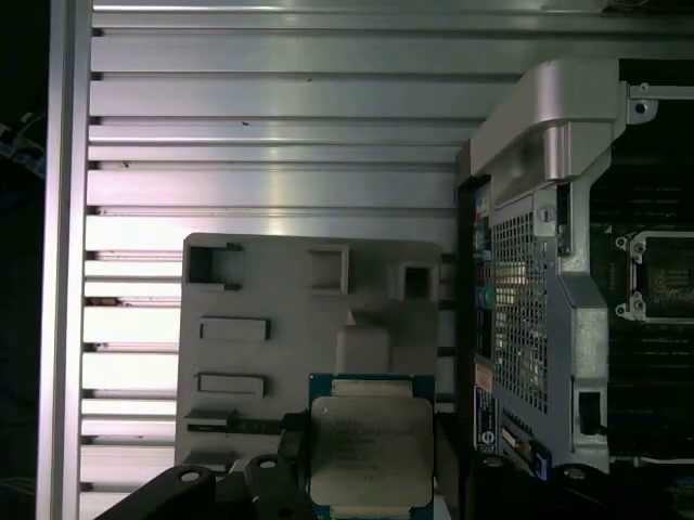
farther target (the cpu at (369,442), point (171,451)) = point (171,451)
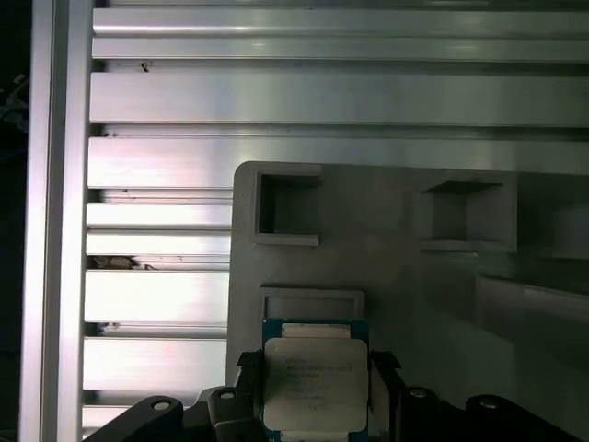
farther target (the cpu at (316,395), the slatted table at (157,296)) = slatted table
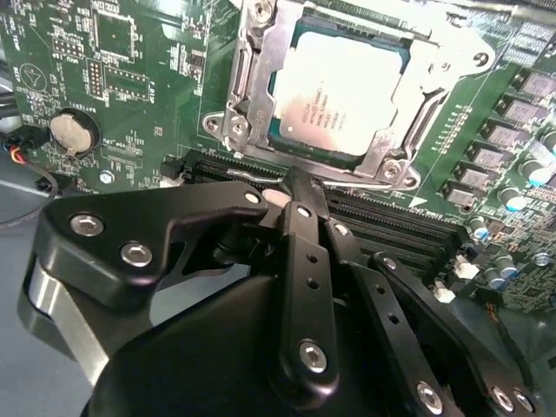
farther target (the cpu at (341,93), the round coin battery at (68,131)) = round coin battery
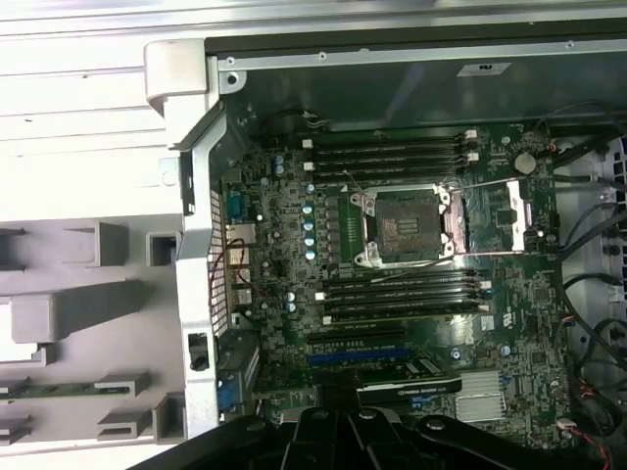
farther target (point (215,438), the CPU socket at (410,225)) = CPU socket at (410,225)
